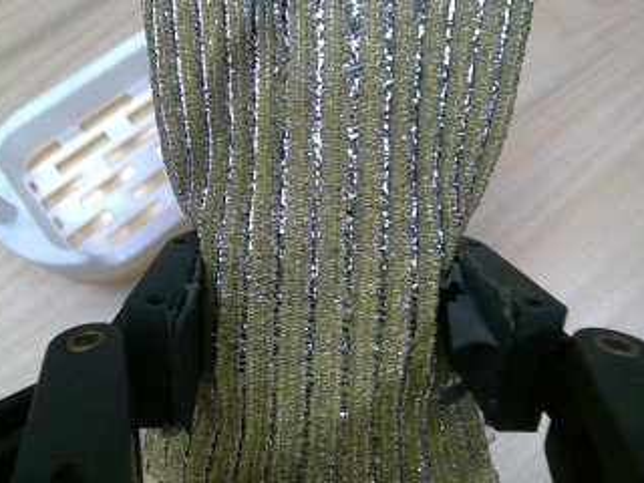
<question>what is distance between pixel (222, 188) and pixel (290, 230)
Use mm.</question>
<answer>about 16 millimeters</answer>
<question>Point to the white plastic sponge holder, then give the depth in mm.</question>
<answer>(73, 196), 147 millimeters</answer>
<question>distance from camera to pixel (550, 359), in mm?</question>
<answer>about 71 millimeters</answer>
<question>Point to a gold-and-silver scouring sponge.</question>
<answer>(331, 202)</answer>
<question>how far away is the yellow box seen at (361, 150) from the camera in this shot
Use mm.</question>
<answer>I don't see the yellow box anywhere in the frame.</answer>
